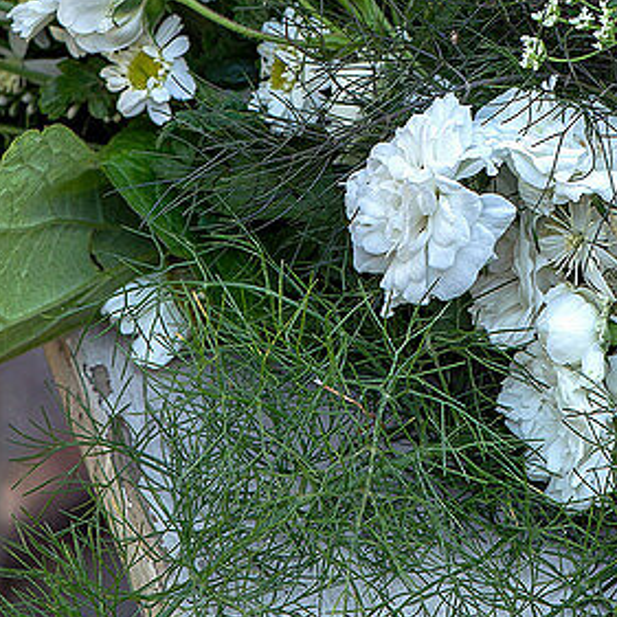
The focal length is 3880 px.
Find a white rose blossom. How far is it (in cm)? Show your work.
Location: (424, 209)
Endpoints: (409, 306), (446, 97)
Size in the image = sqrt((446 - 409)**2 + (306 - 97)**2) = 212 px
True size ~ 4.5 cm
Distance = focal length * true size / size in the image = 3880 * 4.5 / 212 = 82.4 cm
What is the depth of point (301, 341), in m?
0.853
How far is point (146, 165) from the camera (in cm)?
86.4
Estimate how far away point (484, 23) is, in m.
0.854
